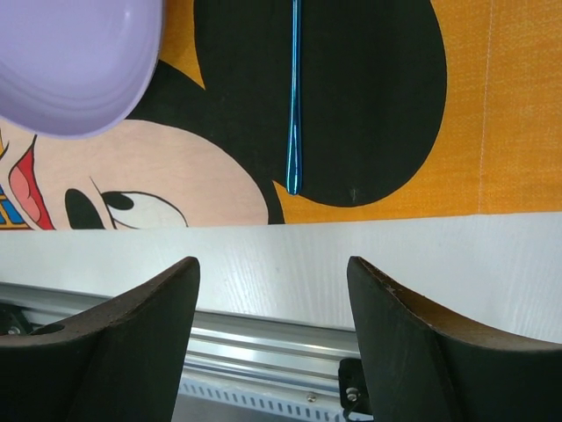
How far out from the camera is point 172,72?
215 millimetres

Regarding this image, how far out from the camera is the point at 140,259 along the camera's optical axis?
32.4 centimetres

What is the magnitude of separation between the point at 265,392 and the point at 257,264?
18.0cm

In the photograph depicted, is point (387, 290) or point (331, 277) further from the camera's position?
point (331, 277)

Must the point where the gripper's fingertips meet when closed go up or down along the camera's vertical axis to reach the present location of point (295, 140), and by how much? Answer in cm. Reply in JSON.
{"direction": "up", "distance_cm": 6.7}

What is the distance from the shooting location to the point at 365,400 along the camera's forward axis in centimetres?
32.6

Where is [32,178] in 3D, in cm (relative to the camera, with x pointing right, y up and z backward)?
(-22.0, 3.1, -30.2)

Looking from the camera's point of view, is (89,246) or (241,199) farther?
(89,246)

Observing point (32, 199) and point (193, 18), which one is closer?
point (193, 18)

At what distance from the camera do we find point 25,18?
0.722ft

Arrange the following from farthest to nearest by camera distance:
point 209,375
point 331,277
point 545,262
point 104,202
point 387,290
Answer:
point 209,375 > point 104,202 > point 331,277 > point 545,262 > point 387,290

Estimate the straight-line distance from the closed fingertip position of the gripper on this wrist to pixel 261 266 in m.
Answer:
0.139

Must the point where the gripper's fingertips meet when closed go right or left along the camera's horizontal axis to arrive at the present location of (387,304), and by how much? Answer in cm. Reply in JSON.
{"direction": "right", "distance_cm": 3.3}

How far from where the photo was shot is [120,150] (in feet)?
0.849

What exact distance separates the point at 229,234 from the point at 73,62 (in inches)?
6.31

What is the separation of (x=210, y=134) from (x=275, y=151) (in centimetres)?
4.6

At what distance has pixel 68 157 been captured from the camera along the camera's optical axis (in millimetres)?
278

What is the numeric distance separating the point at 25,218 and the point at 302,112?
302 millimetres

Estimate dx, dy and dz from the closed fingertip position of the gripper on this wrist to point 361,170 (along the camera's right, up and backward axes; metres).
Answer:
(0.054, 0.048, -0.067)

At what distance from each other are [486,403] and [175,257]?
0.283 metres

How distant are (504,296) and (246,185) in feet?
0.648

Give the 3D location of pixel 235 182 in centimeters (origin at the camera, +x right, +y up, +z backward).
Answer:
(-3.2, 2.3, -24.6)

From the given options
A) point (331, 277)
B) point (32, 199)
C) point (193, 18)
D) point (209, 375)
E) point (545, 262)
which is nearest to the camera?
point (193, 18)

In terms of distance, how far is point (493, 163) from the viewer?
193mm

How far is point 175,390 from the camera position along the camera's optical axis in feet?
0.374

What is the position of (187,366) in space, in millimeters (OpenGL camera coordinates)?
(-108, -175, -395)

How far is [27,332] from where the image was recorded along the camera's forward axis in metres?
0.449
